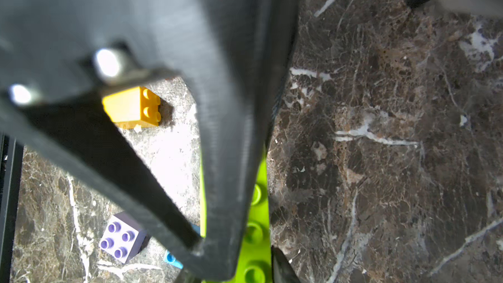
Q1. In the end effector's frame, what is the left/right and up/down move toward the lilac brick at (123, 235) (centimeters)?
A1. 10.4 cm left / 5.7 cm down

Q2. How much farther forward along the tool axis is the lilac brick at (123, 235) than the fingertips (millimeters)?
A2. 60 mm

